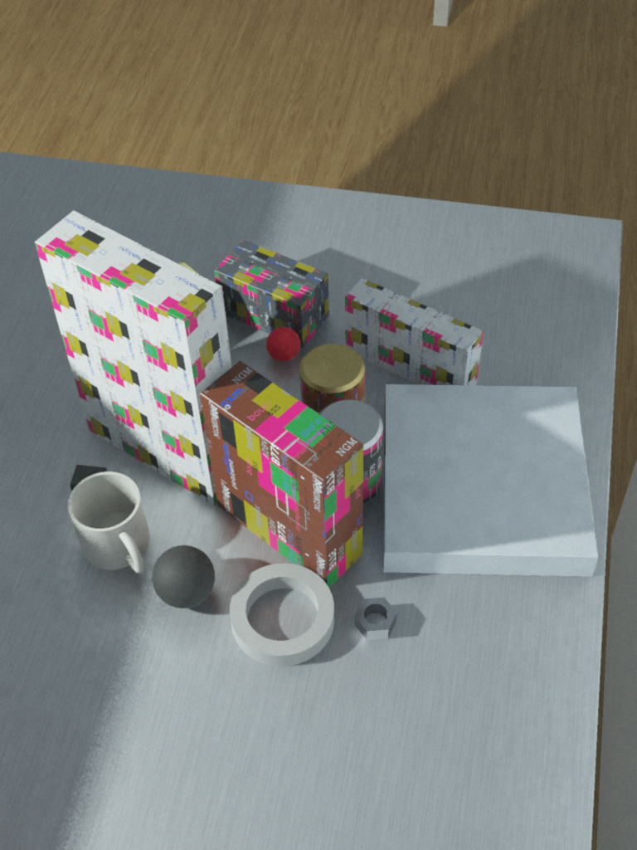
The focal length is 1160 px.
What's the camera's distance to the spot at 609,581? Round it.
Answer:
7ft.
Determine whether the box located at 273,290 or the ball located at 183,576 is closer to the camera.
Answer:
The ball.
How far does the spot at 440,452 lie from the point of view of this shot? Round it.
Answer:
4ft.
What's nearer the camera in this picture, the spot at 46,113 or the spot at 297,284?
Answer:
The spot at 297,284.
